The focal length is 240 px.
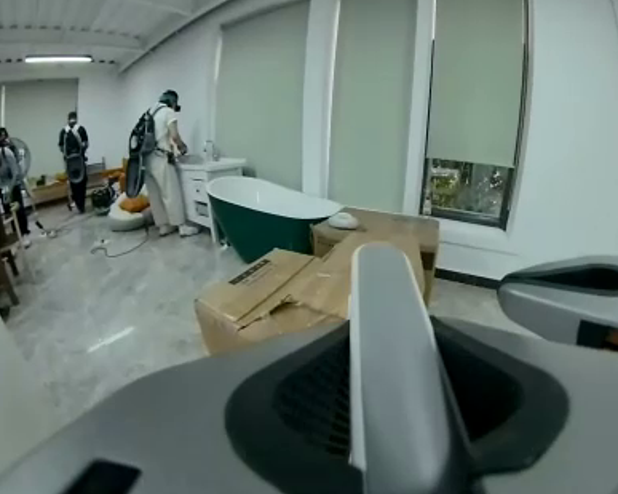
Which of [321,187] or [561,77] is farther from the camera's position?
[321,187]

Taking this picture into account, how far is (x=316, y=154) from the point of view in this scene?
207.4 centimetres

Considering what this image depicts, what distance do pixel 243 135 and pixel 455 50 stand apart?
2.369 meters

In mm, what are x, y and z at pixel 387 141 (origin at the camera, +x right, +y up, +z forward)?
(619, 871, 1782)

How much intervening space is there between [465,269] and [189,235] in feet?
9.384

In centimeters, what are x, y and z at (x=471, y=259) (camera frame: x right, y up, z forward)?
(122.0, -14.0, 157.0)

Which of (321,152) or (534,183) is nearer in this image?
(534,183)

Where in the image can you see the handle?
(393, 387)

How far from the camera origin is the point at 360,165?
200.9 cm

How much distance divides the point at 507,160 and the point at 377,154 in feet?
3.517

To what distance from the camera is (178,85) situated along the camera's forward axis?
3.023 m

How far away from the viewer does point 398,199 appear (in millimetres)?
1909

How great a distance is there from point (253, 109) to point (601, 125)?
125.95 inches

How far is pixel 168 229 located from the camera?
282.9cm

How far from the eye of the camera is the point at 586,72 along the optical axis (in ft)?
1.960

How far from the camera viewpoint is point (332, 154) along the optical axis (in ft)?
6.979

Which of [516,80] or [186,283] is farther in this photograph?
[186,283]

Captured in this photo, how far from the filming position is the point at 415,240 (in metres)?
0.968
